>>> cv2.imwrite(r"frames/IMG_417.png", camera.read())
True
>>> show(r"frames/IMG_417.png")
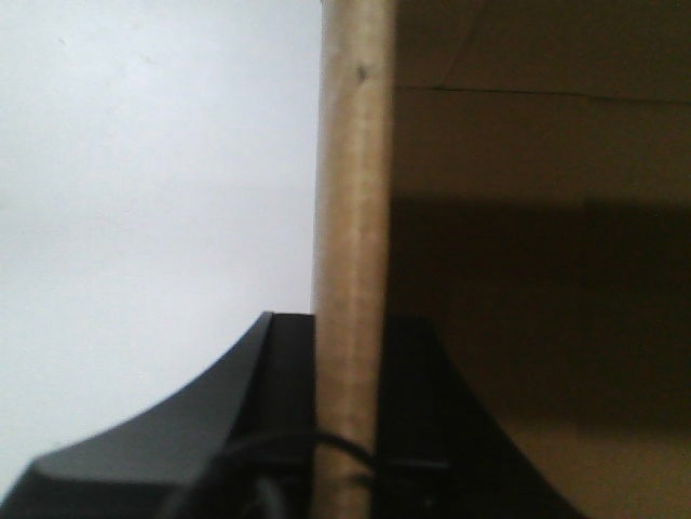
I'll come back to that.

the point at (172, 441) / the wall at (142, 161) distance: 41.4 cm
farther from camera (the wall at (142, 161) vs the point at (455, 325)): the wall at (142, 161)
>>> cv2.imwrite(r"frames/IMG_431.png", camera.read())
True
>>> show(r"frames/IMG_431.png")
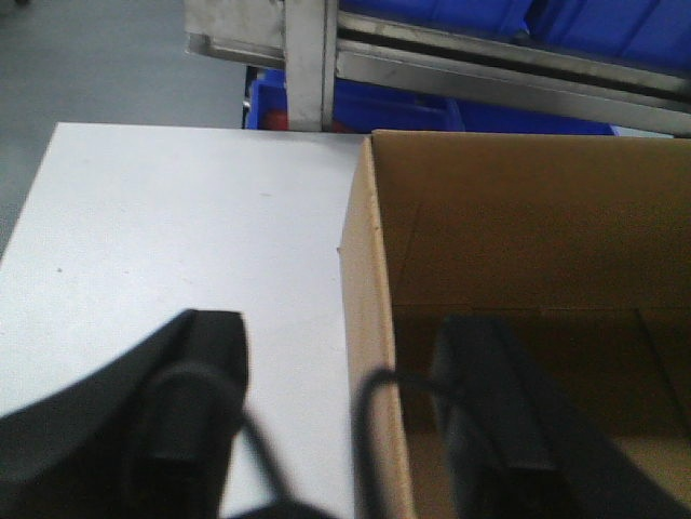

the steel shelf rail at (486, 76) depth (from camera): 69.0 cm
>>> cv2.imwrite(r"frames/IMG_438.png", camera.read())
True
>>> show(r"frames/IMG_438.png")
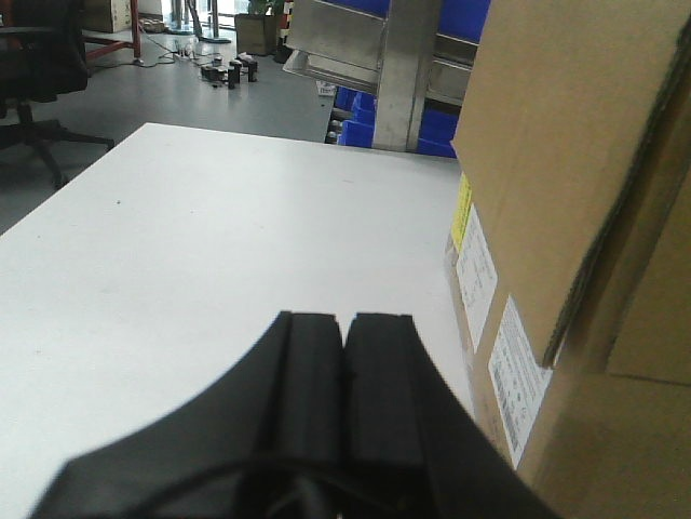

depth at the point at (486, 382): 29.7 cm
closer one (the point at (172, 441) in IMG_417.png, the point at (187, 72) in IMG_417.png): the point at (172, 441) in IMG_417.png
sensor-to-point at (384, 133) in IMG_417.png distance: 8.0 cm
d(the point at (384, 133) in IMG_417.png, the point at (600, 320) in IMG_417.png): 29.1 cm
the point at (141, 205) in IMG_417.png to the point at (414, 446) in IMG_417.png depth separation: 36.3 cm
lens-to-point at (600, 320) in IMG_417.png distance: 31.9 cm
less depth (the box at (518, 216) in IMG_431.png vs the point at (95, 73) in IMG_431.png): the box at (518, 216) in IMG_431.png
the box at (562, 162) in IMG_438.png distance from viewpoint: 19.9 cm
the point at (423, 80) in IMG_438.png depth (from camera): 70.2 cm
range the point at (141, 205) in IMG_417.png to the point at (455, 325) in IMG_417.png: 27.2 cm
